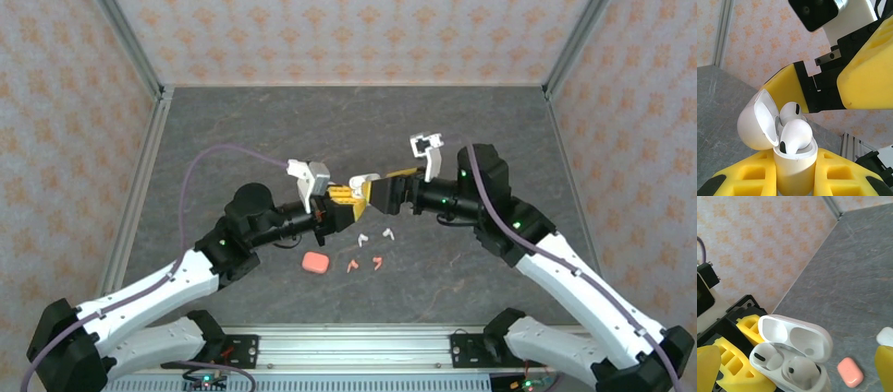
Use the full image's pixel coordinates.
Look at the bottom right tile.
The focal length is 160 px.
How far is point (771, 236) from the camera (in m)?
0.725
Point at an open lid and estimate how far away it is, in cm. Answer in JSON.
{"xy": [795, 336], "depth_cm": 10.3}
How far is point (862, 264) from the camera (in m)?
0.522
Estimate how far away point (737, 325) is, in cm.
14.9
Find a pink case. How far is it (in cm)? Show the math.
Pixel: (849, 371)
Edge pixels: (841, 378), (858, 366)
Span in pixels = √((858 − 841)² + (378 − 366)²) = 21 px
True span ≈ 4.7 cm
Distance from the camera = focal length × true span / span in pixels = 160 × 4.7 / 21 = 35.8 cm
